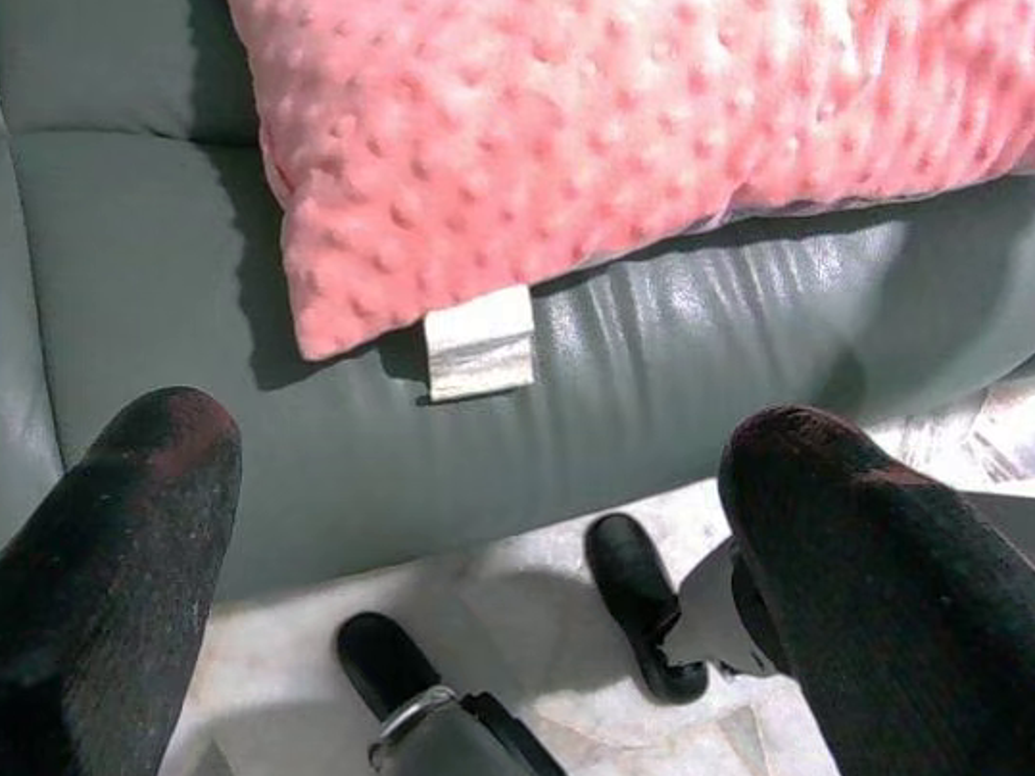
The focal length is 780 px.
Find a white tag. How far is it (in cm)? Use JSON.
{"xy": [479, 340], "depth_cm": 31.2}
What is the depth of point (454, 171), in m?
0.286
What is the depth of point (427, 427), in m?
0.342
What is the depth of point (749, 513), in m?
0.095
